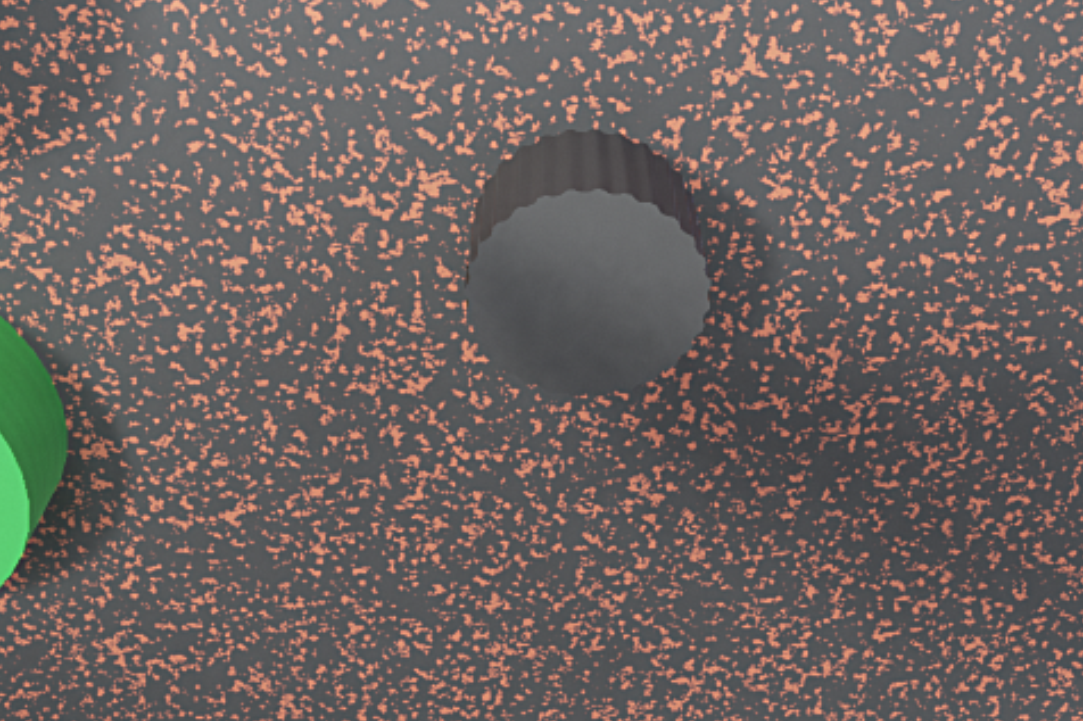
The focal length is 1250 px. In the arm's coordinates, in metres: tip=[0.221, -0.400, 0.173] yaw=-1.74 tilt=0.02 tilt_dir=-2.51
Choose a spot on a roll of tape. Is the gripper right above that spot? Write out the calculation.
Roll of tape: at (10, 451)
Going straight down, the gripper lands at: (561, 38)
Gap right in the image ≈ -0.089 m
Gap up in the image ≈ -0.063 m
Image right, in the arm's axes = (cos(yaw), sin(yaw)) = (cos(-1.74), sin(-1.74)) = (-0.168, -0.986)
Image up, in the arm's axes = (-sin(yaw), cos(yaw)) = (0.986, -0.168)
Move = gap right · image right + gap up · image up = -0.089 · (-0.168, -0.986) + (-0.063) · (0.986, -0.168) = (-0.047, 0.098) m
Goal = tip + move = (0.221, -0.400) + (-0.047, 0.098) = (0.174, -0.302) m
Length of the move = √((-0.047)² + 0.098²) = 0.109 m
Lined up (within 0.02 m)? 0.109 ≥ 0.02, so no
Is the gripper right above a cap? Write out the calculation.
Cap: at (585, 264)
Going straight down, the gripper lands at: (561, 38)
Gap right in the image ≈ 0.004 m
Gap up in the image ≈ -0.027 m
Image right, in the arm's axes = (cos(yaw), sin(yaw)) = (cos(-1.74), sin(-1.74)) = (-0.168, -0.986)
Image up, in the arm's axes = (-sin(yaw), cos(yaw)) = (0.986, -0.168)
Move = gap right · image right + gap up · image up = 0.004 · (-0.168, -0.986) + (-0.027) · (0.986, -0.168) = (-0.027, 0.001) m
Goal = tip + move = (0.221, -0.400) + (-0.027, 0.001) = (0.194, -0.399) m
Length of the move = √((-0.027)² + 0.001²) = 0.027 m
Lined up (within 0.02 m)? 0.027 ≥ 0.02, so no
